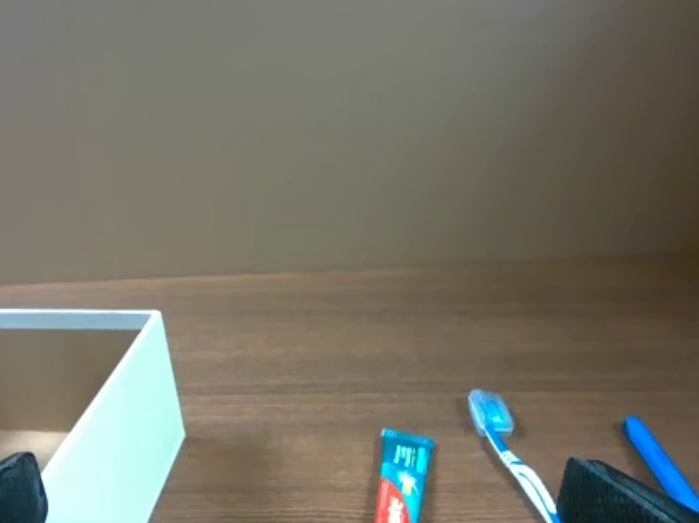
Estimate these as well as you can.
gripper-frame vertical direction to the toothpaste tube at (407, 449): down
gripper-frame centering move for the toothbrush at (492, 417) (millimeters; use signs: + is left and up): [-121, -168]
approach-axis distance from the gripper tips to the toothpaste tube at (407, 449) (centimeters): 20.1
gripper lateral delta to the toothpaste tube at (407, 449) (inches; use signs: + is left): -2.3
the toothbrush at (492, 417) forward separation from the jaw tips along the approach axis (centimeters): 23.0
